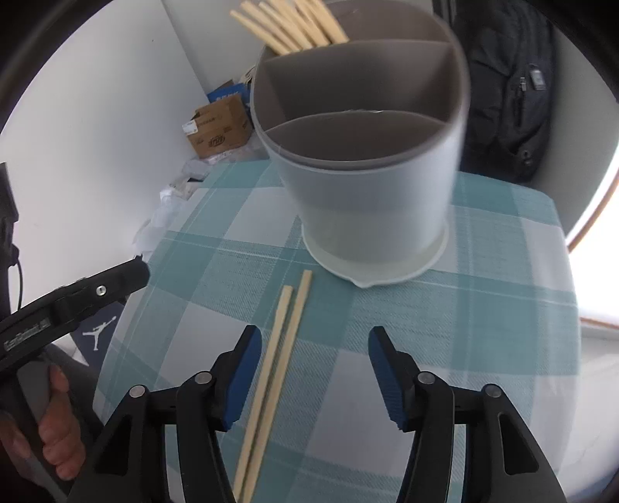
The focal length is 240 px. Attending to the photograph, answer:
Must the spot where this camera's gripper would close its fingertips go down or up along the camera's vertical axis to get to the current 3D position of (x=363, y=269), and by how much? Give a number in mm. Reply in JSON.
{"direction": "up", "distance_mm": 36}

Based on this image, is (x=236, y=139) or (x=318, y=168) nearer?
(x=318, y=168)

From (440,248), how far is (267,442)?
0.553 ft

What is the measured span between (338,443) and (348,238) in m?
0.118

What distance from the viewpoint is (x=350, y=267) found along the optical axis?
0.487 feet

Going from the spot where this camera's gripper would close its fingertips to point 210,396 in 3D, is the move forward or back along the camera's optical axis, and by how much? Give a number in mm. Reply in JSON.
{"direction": "back", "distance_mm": 63}

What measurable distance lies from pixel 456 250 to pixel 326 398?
0.140 metres

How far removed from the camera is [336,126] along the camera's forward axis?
93 mm

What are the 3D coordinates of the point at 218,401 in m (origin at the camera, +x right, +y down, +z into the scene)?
(-0.033, 0.044, 0.066)

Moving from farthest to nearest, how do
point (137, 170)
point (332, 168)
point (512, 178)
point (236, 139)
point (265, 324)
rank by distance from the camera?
point (236, 139), point (137, 170), point (512, 178), point (265, 324), point (332, 168)

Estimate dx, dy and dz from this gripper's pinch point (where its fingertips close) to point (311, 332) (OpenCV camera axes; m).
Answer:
(-0.005, 0.005, 0.024)

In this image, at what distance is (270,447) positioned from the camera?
0.116 metres

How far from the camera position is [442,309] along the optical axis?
140 millimetres

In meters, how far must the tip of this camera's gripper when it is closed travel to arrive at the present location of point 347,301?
0.039

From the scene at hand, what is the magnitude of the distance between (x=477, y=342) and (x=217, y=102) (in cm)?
124.1

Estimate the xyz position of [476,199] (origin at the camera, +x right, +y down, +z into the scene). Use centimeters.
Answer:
(14.9, -6.5, 18.1)

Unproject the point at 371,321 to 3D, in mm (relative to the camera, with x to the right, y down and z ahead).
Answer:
(35, 34, 148)

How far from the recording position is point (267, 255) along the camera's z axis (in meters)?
0.195

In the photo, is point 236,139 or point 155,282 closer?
point 155,282

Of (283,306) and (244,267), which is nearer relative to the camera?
(283,306)

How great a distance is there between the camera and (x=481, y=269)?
0.482 feet

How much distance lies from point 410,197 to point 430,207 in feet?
0.056

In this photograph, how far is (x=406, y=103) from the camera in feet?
0.335

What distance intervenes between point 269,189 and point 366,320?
172 mm

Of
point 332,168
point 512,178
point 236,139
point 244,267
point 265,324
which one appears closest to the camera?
point 332,168

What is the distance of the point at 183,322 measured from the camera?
17.8cm

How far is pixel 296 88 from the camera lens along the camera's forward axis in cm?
11.0
